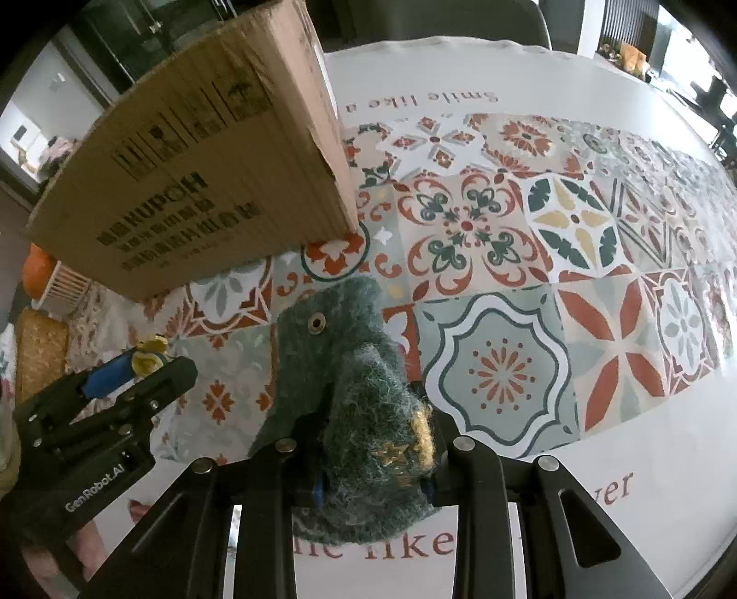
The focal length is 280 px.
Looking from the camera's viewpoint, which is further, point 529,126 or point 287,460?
point 529,126

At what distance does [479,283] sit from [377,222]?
81 millimetres

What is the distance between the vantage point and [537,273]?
0.160m

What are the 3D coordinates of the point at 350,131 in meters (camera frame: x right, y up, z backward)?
(-0.021, 0.179, -0.231)

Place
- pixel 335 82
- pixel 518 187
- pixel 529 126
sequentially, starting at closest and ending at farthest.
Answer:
1. pixel 518 187
2. pixel 529 126
3. pixel 335 82

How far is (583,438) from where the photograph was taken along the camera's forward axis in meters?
0.124

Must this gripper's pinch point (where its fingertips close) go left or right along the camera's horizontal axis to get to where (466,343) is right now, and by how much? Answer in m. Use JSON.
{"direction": "right", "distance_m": 0.053}

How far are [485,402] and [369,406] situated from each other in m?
0.093

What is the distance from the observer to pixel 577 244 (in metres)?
0.161

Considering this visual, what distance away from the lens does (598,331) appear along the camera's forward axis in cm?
14.1

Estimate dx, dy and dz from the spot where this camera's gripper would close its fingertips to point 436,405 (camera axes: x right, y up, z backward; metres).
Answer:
(0.034, -0.012, -0.020)

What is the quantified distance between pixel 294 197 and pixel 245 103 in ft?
0.208

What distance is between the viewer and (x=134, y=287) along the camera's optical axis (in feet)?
0.601

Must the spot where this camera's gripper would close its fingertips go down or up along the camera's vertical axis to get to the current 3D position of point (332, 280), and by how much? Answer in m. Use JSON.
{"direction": "up", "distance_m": 0.060}

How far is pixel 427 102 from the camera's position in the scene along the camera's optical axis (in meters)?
0.232

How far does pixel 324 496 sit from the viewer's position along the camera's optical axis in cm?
6.9

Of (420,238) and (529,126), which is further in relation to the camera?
(529,126)

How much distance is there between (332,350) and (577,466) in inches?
6.33

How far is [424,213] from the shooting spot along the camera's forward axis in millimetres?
187

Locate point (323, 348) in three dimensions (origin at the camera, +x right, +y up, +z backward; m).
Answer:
(-0.024, -0.015, -0.136)

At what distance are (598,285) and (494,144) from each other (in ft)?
0.483

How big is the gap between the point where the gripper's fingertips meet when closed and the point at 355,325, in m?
0.034

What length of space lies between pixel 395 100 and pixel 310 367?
0.930ft

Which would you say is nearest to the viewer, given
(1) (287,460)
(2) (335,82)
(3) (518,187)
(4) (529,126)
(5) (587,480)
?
(1) (287,460)

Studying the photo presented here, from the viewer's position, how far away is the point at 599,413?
0.414 feet

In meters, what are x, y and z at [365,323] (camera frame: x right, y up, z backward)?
(-0.004, -0.003, -0.131)

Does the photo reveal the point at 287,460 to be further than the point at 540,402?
No
